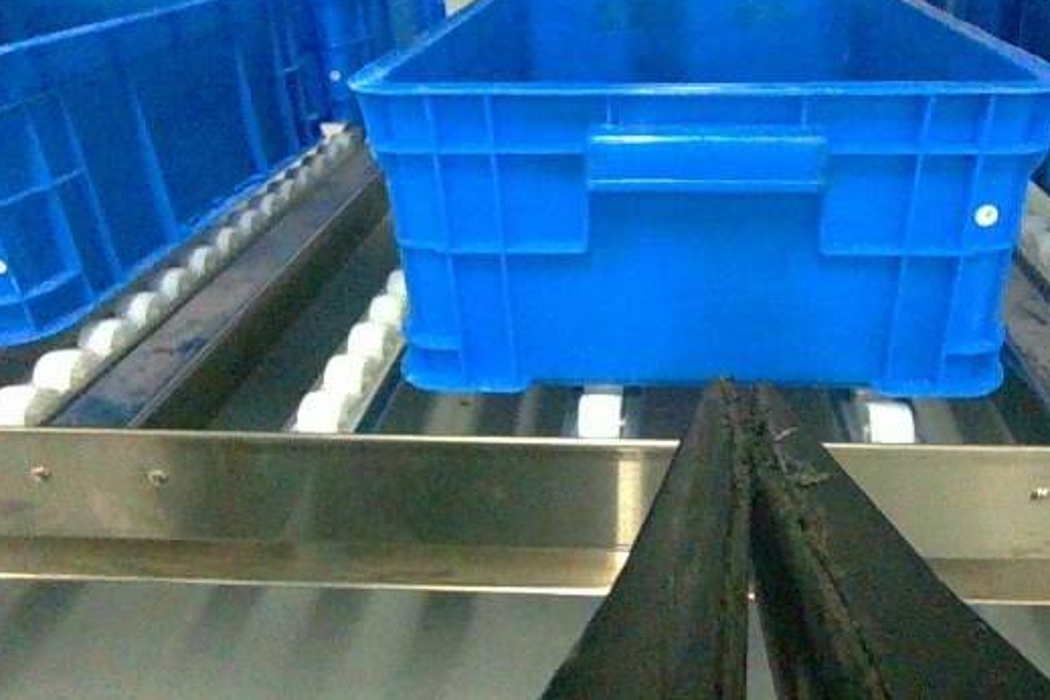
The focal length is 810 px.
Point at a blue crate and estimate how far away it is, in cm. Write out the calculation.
Position in the image: (666, 177)
Opposite edges: (386, 177), (1025, 183)
Apparent span = √((1025 - 386)² + (183 - 177)²) = 639 px
True span ≈ 29.2 cm
Depth = focal length × true span / apparent span = 810 × 29.2 / 639 = 37.0 cm
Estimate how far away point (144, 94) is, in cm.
55.7
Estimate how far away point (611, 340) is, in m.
0.411
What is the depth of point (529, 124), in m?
0.354
